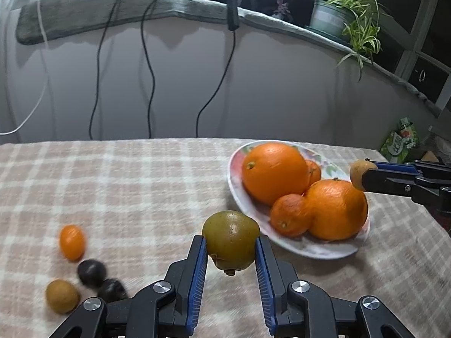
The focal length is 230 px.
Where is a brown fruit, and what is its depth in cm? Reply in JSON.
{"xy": [359, 167], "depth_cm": 17.1}
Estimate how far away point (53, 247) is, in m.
0.16
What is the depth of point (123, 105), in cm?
42.6
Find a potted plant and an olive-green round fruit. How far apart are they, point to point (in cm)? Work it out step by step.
Potted plant: pixel (344, 2), depth ≈ 40.6 cm
Olive-green round fruit: pixel (230, 234), depth ≈ 11.6 cm
Gap in the image plane ≈ 55.8 cm
Depth gap = 40.6 - 11.6 = 29.0 cm
Distance = sqrt(gap in the image plane^2 + depth gap^2) = sqrt(55.8^2 + 29.0^2) = 62.9 cm
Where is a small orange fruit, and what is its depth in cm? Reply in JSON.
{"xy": [291, 215], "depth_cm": 19.6}
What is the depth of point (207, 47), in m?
0.40
